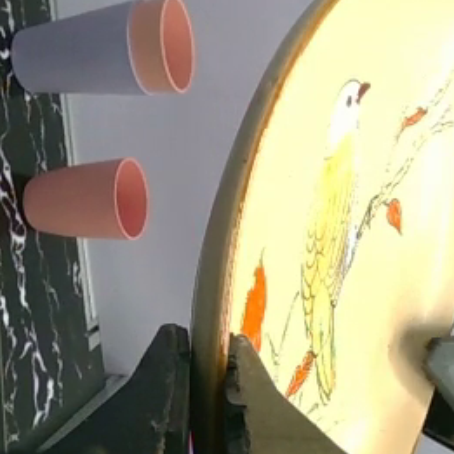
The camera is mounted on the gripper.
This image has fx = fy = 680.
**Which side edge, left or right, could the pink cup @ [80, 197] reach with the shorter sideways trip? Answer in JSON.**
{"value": "left"}

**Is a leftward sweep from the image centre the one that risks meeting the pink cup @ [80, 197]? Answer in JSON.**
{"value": "yes"}

